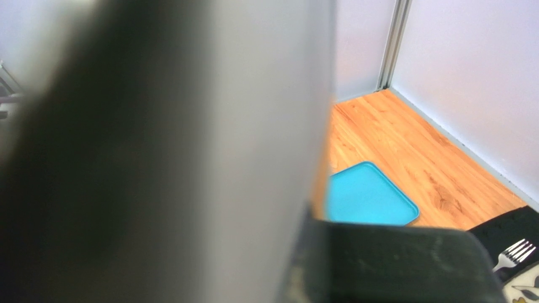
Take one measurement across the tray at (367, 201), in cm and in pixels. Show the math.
Physical size: about 17.5 cm
Opposite edges: (328, 190), (405, 194)
Size in the image = sqrt((405 - 328)^2 + (194 - 190)^2) = 77 px
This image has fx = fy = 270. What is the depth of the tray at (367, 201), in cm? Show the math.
Distance from the camera = focal length * physical size / size in the image = 270 * 17.5 / 77 = 61.4 cm
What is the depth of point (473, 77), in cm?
65.5
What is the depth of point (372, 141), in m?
0.763
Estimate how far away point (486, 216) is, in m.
0.577
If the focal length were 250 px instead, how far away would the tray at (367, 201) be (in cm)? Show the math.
Distance from the camera = focal length * physical size / size in the image = 250 * 17.5 / 77 = 56.8 cm
